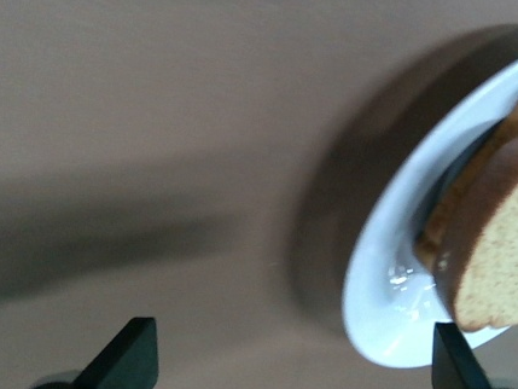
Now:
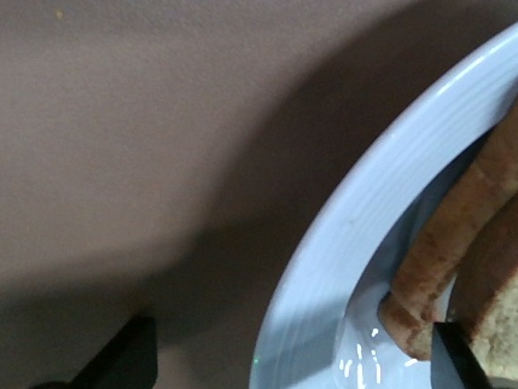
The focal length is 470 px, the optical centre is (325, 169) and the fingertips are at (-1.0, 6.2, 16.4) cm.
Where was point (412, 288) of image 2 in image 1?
[440, 225]
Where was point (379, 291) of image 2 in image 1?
[415, 232]
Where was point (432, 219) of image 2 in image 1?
[458, 178]
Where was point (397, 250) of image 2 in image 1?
[431, 201]
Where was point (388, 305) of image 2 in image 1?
[421, 240]
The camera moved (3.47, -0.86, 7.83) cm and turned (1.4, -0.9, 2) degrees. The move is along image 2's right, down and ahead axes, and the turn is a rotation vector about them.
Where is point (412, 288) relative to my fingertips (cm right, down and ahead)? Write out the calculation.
In image 1: (440, 225)
Lens distortion: small
Corrected for the turn = (440, 225) rotated by (-1.4, 0.9, -2) degrees = (450, 233)
Shift in y = 233 - 288 = -55 px
Pixels from centre = 233 - 169 = 64 px
Depth = (focal length × move down - pixels from centre × move ahead) / shift = (470 × (-0.86) - 64 × 7.83) / (-55) = (-404.2 - 501.12) / (-55) = -905.32 / (-55) = 16.5 cm
Right of the camera = (x - centre x) × depth / focal length = (412 - 325) × 16.5 / 470 = 3.1 cm
Down from the camera = (y - centre y) × depth / focal length = (288 - 169) × 16.5 / 470 = 4.2 cm
Offset = (right, down, depth) - fingertips = (3.1, 4.2, 16.5) - (-1.0, 6.2, 16.4) = (4.1, -2.0, 0.1) cm
Between the fingers? no
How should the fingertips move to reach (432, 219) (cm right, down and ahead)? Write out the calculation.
In image 1: (458, 178)
Lens distortion: small
Corrected for the turn = (458, 178) rotated by (-1.4, 0.9, -2) degrees = (467, 185)
Shift in x = 467 - 432 = 35 px
Pixels from centre = 467 - 325 = 142 px
Depth = (focal length × move right - pixels from centre × move ahead) / shift = (470 × 3.47 - 142 × 7.83) / 35 = (1630.9 - 1111.86) / 35 = 519.04 / 35 = 14.8 cm
Right of the camera = (x - centre x) × depth / focal length = (432 - 325) × 14.8 / 470 = 3.4 cm
Down from the camera = (y - centre y) × depth / focal length = (219 - 169) × 14.8 / 470 = 1.6 cm
Offset = (right, down, depth) - fingertips = (3.4, 1.6, 14.8) - (-1.0, 6.2, 16.4) = (4.4, -4.6, -1.6) cm
Between the fingers? no
